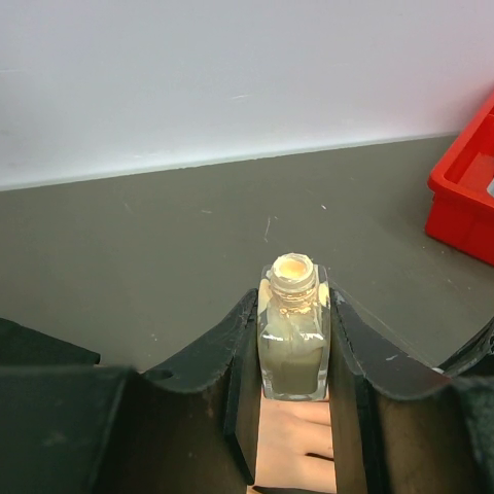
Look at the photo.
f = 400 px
Prompt: Quick check: width of the bottle?
Response: approx. 2.0cm

Prompt: distance camera the bottle
Response: approx. 10.9cm

